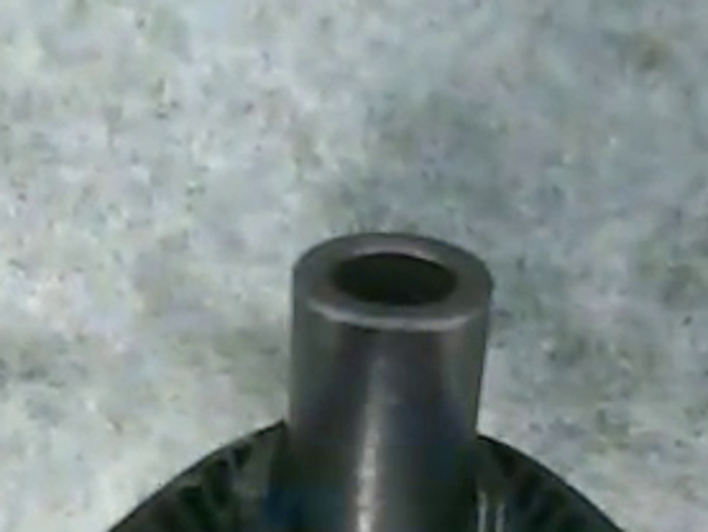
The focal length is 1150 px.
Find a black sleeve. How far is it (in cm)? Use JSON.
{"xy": [389, 410], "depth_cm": 10.7}
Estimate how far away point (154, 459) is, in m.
0.142
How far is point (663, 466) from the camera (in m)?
0.140
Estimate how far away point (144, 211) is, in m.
0.133
